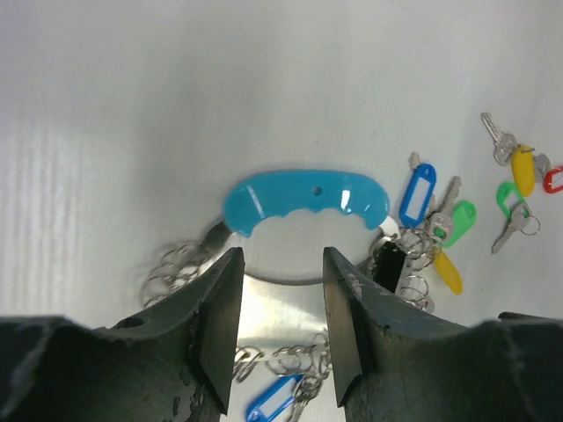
<question>Is the silver key at (519, 221) left or right of the gripper, and by how much? Use mm. Leave out the unit. Count right as positive.</question>
<answer>+211</answer>
<question>find the forward offset of the yellow-tagged key at (446, 270) from the fingertips along the tool axis
Use mm. Leave out the unit.</question>
<answer>56</answer>
<question>how far is the green-tagged key at (464, 217) away from the gripper tips
Use mm. Leave out the unit.</question>
<answer>192</answer>
<question>From the wrist camera, does the yellow-tagged key at (446, 270) show up left or right of the gripper?</question>
<answer>right</answer>
<question>If the hand keeps moving straight where it points, how far until the fingertips are level with the silver key at (519, 221)? Use mm. Leave out the unit.</question>
<answer>104</answer>
